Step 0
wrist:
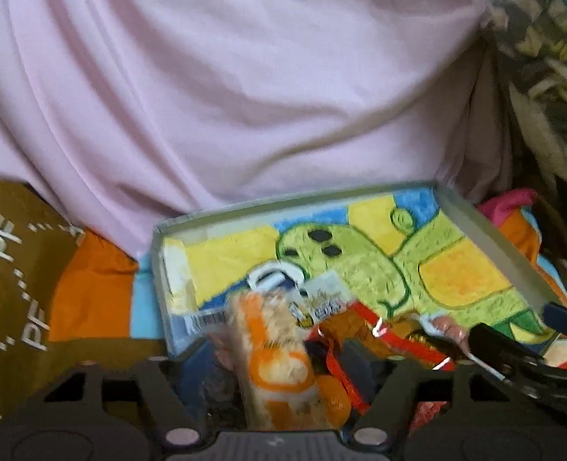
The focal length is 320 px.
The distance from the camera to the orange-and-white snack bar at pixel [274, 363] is 4.7 in.
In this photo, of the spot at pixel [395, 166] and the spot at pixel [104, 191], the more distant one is the spot at pixel [395, 166].
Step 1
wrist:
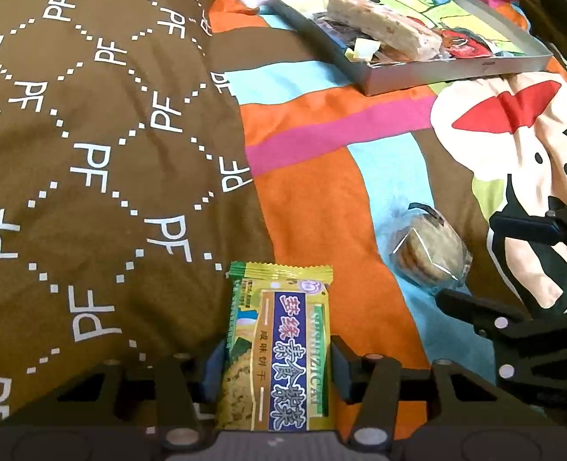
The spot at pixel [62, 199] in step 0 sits 8.9 in from the camera.
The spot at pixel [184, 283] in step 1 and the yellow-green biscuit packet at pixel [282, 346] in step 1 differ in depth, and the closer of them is the yellow-green biscuit packet at pixel [282, 346] in step 1.
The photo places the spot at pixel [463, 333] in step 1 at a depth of 6.7 in.
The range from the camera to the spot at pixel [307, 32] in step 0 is 11.1 in.
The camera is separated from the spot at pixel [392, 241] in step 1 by 7.8 in.
